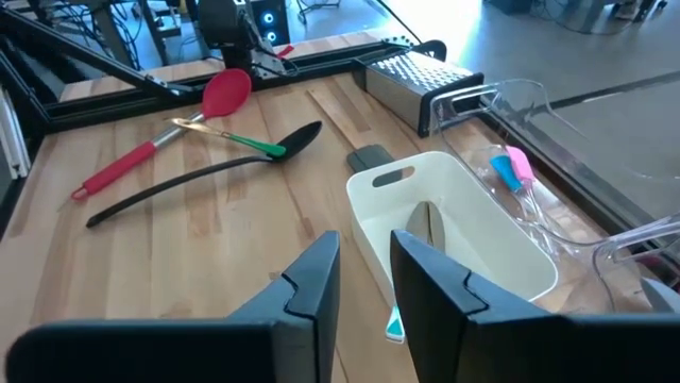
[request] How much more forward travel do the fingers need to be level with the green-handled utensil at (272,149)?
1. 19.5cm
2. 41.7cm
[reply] 2
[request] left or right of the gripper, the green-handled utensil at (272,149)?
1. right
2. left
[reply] 2
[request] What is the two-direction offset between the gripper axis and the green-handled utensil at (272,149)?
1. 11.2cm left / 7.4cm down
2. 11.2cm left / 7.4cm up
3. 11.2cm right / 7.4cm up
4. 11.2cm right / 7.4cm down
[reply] 1
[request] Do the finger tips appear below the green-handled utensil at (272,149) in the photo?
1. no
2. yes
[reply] 2
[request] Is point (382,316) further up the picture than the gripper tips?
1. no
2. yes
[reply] 1
